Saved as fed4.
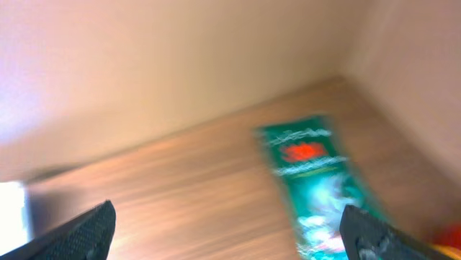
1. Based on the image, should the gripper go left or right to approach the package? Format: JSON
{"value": "right"}
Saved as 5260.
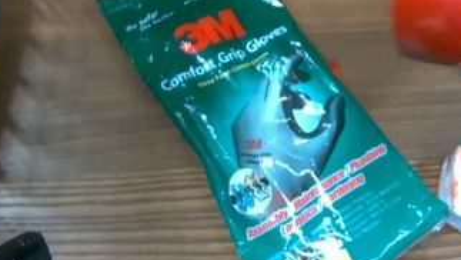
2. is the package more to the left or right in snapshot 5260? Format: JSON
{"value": "right"}
